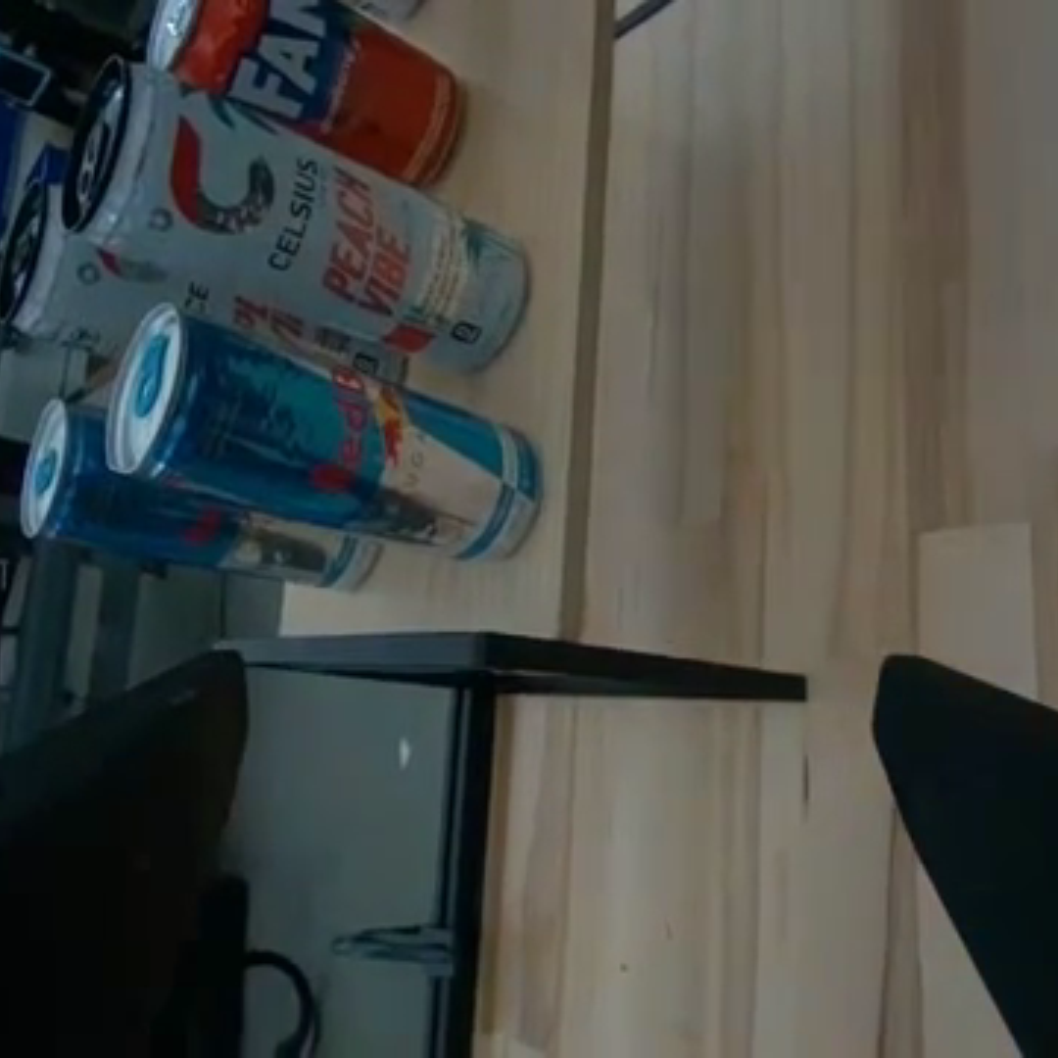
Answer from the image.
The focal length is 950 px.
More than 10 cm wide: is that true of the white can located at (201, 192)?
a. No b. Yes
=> a.
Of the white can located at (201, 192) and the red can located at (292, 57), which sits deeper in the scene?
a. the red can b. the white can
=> a.
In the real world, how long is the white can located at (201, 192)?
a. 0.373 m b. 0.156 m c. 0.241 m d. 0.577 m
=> b.
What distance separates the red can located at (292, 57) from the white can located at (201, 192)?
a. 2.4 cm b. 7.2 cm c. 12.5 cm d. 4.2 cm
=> c.
